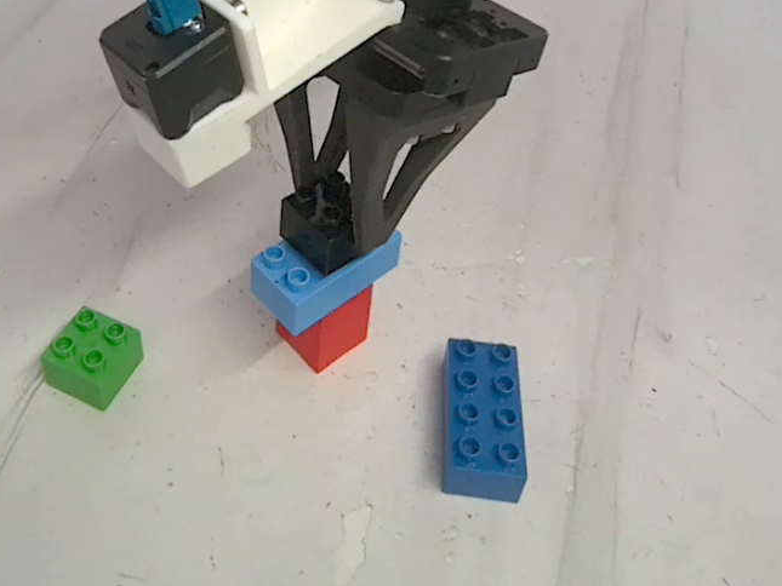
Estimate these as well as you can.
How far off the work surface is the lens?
about 317 millimeters
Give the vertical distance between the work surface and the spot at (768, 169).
about 0 millimeters
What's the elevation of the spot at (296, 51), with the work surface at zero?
about 174 millimeters
